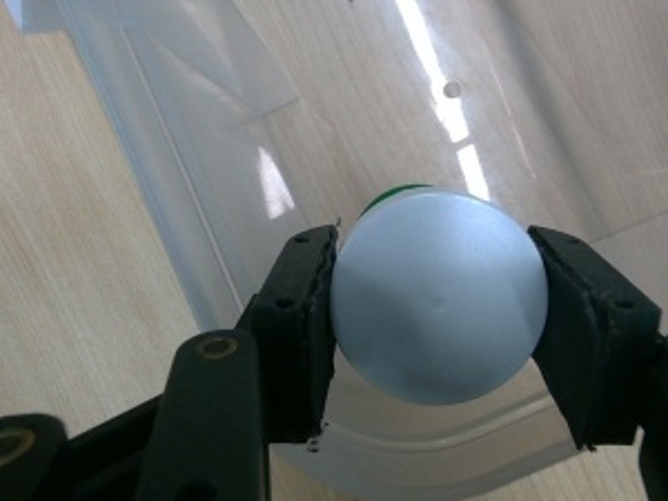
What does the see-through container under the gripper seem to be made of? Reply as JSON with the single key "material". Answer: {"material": "plastic"}
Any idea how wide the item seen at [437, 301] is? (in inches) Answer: 1.4
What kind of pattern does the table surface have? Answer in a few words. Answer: Light wood grain
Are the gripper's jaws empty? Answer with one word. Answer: No
